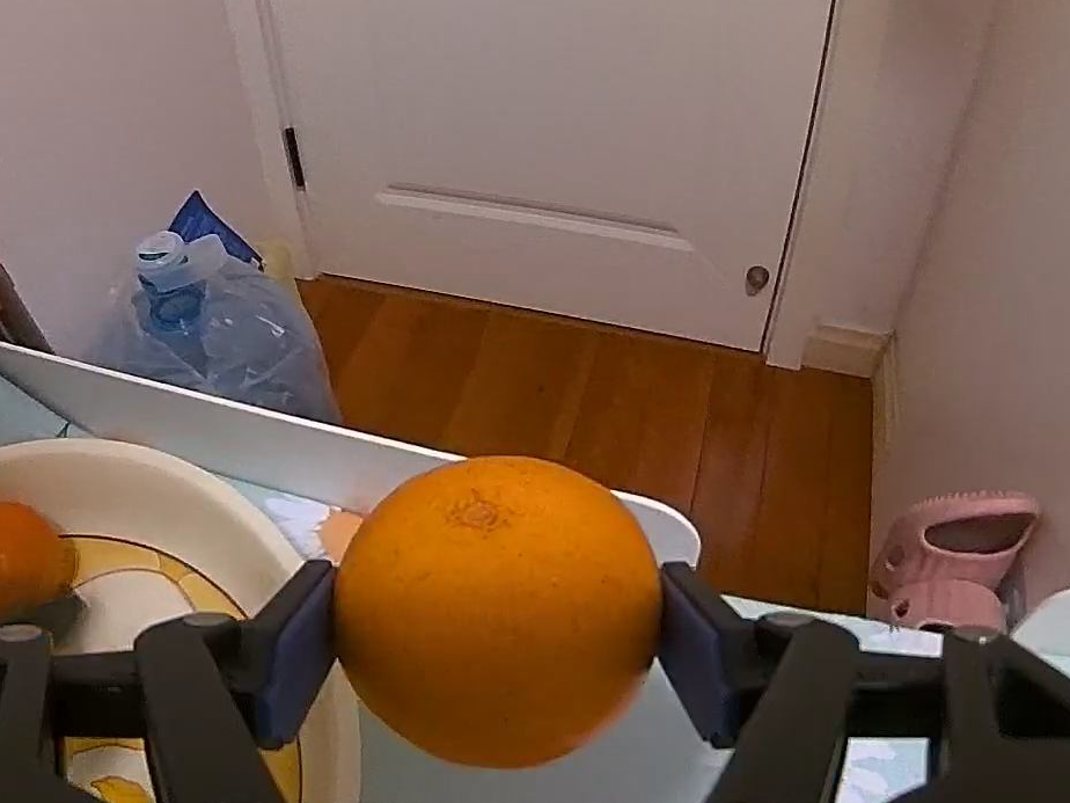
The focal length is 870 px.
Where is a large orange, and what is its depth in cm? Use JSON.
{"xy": [496, 605], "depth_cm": 11.8}
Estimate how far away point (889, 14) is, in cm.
89.2
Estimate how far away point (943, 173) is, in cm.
101.9
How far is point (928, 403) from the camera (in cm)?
97.9
